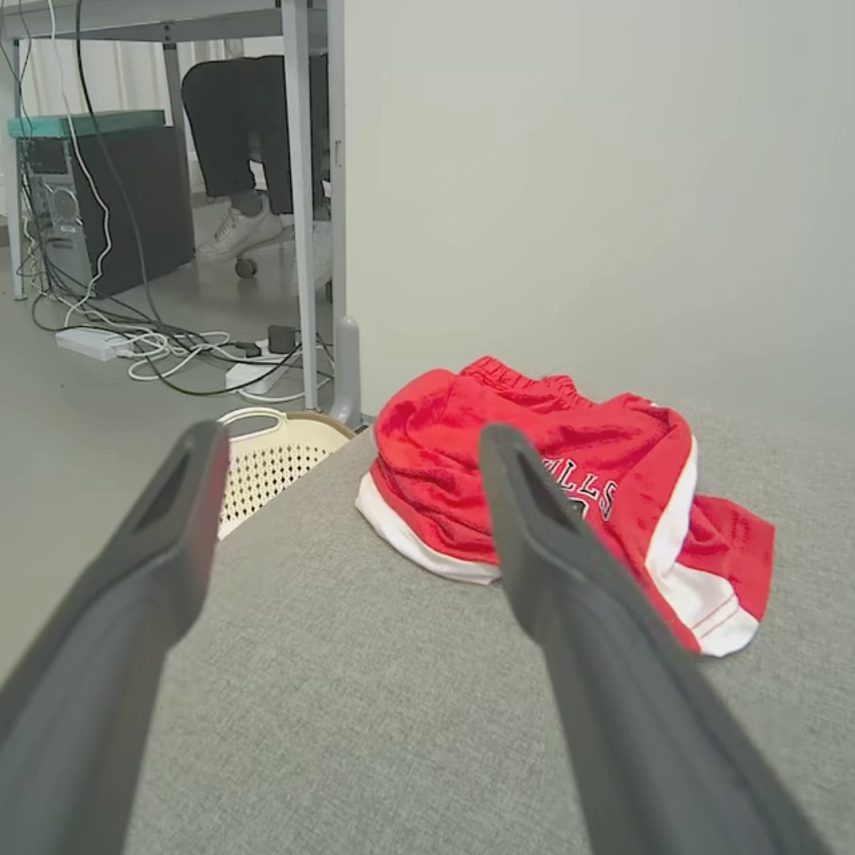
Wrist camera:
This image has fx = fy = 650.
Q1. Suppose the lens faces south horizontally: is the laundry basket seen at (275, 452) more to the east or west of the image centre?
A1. east

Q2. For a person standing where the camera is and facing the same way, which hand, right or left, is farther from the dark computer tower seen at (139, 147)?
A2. right

